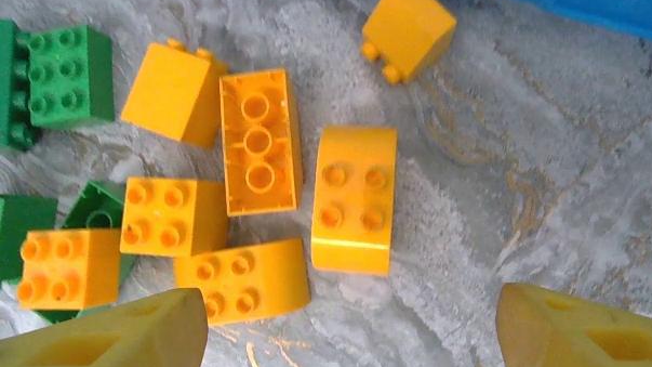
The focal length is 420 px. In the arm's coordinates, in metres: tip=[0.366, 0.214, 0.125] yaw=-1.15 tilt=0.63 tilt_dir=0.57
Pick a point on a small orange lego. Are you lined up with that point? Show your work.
Small orange lego: pixel (409, 27)
Going straight down, the gripper lands at: (372, 270)
Error right in the image ≈ 0.019 m
Error up in the image ≈ 0.102 m
Image right, in the arm's axes = (cos(yaw), sin(yaw)) = (cos(-1.15), sin(-1.15)) = (0.408, -0.913)
Image up, in the arm's axes = (-sin(yaw), cos(yaw)) = (0.913, 0.408)
Move = error right * image right + error up * image up = 0.019 * (0.408, -0.913) + 0.102 * (0.913, 0.408) = (0.101, 0.024) m
Goal = tip + move = (0.366, 0.214) + (0.101, 0.024) = (0.467, 0.238) m
Length of the move = sqrt(0.101^2 + 0.024^2) = 0.104 m
Lined up (within 0.02 m)? 0.104 >= 0.02, so no
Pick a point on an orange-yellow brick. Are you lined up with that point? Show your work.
Orange-yellow brick: pixel (70, 264)
Going straight down, the gripper lands at: (372, 270)
Error right in the image ≈ -0.123 m
Error up in the image ≈ 0.005 m
Image right, in the arm's axes = (cos(yaw), sin(yaw)) = (cos(-1.15), sin(-1.15)) = (0.408, -0.913)
Image up, in the arm's axes = (-sin(yaw), cos(yaw)) = (0.913, 0.408)
Move = error right * image right + error up * image up = -0.123 * (0.408, -0.913) + 0.005 * (0.913, 0.408) = (-0.046, 0.114) m
Goal = tip + move = (0.366, 0.214) + (-0.046, 0.114) = (0.320, 0.328) m
Length of the move = sqrt((-0.046)^2 + 0.114^2) = 0.123 m
Lined up (within 0.02 m)? 0.123 >= 0.02, so no
